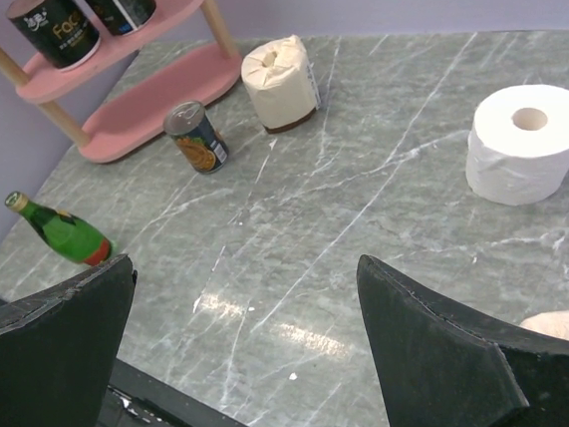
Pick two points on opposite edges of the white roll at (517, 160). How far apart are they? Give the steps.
Real size ≈ 14.3 cm
Edges: (517, 86), (517, 205)
Apparent size = 205 - 86 = 119 px
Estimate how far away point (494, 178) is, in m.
0.467
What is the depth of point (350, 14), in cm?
74.3
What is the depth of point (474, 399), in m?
0.068
